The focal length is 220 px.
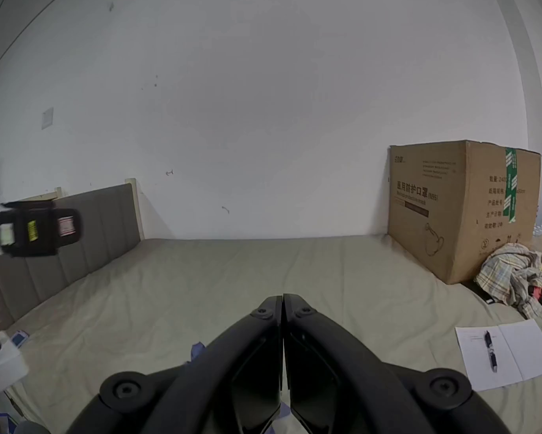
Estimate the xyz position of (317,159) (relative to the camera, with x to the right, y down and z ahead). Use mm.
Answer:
(243, -300, 1124)

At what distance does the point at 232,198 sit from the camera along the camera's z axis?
3.988 ft

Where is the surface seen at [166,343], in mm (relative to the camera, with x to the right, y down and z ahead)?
(-268, 322, 474)

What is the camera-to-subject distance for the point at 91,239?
856 mm

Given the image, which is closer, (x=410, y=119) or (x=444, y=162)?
(x=444, y=162)

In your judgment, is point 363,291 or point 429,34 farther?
point 429,34

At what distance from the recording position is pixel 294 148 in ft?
3.67

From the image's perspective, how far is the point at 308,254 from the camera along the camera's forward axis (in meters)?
0.99

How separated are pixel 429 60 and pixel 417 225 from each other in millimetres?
993

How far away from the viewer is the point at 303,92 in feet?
3.40

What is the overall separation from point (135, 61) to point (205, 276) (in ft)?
4.57

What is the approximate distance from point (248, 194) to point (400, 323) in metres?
0.94

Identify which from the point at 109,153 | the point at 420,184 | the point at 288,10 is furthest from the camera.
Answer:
the point at 109,153

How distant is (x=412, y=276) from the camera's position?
27.61 inches

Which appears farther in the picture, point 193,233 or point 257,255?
point 193,233

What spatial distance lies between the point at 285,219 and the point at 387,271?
24.03 inches

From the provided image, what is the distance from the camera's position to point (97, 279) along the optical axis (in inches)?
29.76

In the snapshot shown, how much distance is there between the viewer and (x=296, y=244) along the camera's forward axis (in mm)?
1114

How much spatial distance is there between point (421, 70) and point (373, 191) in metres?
0.79

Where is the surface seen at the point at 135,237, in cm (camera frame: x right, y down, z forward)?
(-82.5, 13.3, 120.8)

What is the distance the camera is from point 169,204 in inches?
49.55

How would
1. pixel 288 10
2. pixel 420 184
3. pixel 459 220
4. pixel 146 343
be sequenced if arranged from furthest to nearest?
pixel 288 10 > pixel 420 184 > pixel 459 220 > pixel 146 343

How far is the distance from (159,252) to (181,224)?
0.815 feet
